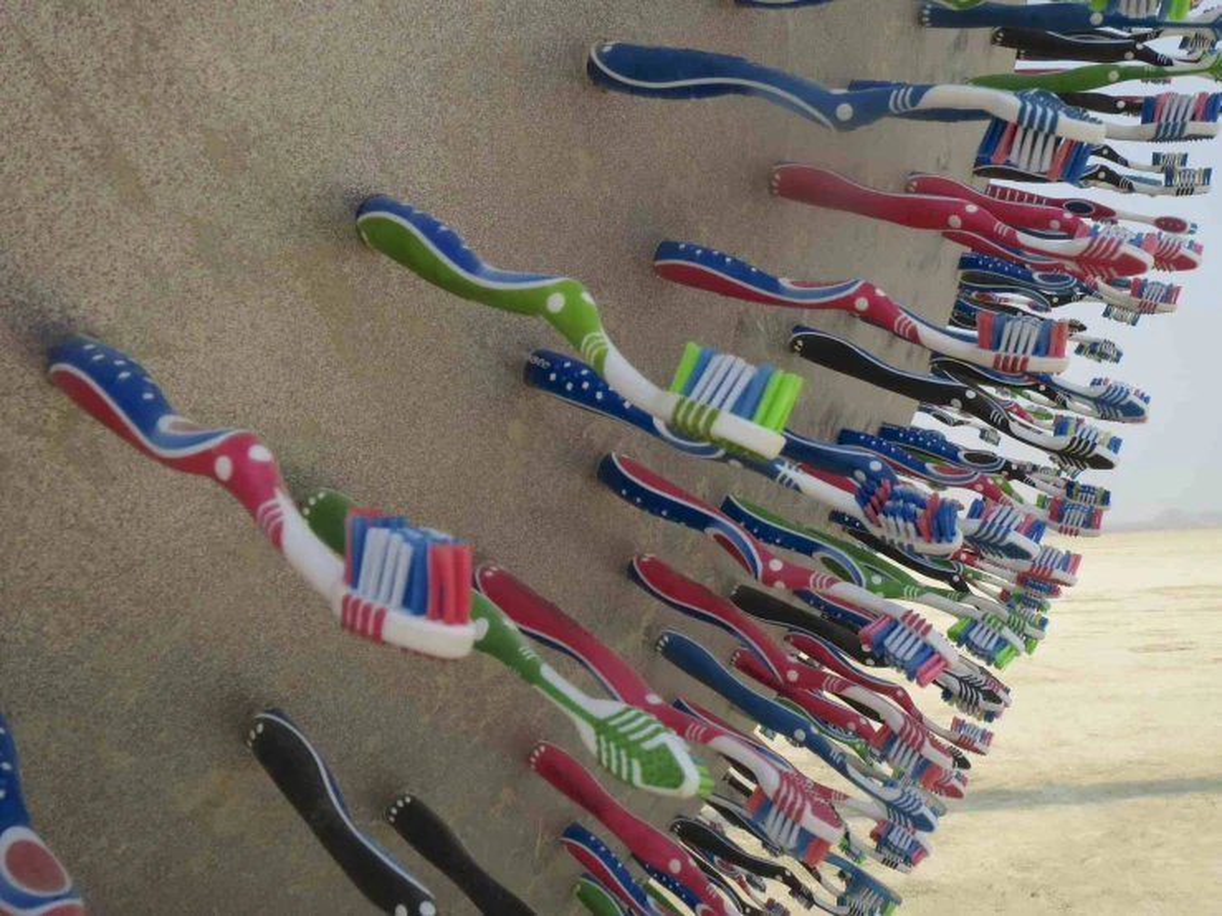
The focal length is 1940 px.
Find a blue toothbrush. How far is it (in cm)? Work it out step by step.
Pixel: (814, 96)
Edges: (586, 66), (1102, 126)
Apparent size = √((1102 − 586)² + (126 − 66)²) = 519 px
Real size ≈ 15.6 cm
Distance from the camera = focal length × real size ÷ apparent size = 1940 × 15.6 ÷ 519 = 58.3 cm
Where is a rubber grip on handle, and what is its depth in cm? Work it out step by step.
Pixel: (333, 817)
Edges: (255, 716), (409, 911)
Apparent size = √((409 − 255)² + (911 − 716)²) = 248 px
Real size ≈ 6.6 cm
Distance from the camera = focal length × real size ÷ apparent size = 1940 × 6.6 ÷ 248 = 51.6 cm
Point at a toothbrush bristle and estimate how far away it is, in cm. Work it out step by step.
Pixel: (731, 391)
Edges: (672, 384), (796, 399)
Apparent size = √((796 − 672)² + (399 − 384)²) = 125 px
Real size ≈ 3.1 cm
Distance from the camera = focal length × real size ÷ apparent size = 1940 × 3.1 ÷ 125 = 48.1 cm
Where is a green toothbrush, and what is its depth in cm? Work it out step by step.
Pixel: (592, 715)
Edges: (308, 500), (705, 794)
Apparent size = √((705 − 308)² + (794 − 500)²) = 494 px
Real size ≈ 13.2 cm
Distance from the camera = focal length × real size ÷ apparent size = 1940 × 13.2 ÷ 494 = 51.8 cm
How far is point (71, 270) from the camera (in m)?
0.48
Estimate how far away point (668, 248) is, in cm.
66.2
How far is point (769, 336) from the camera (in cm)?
75.5
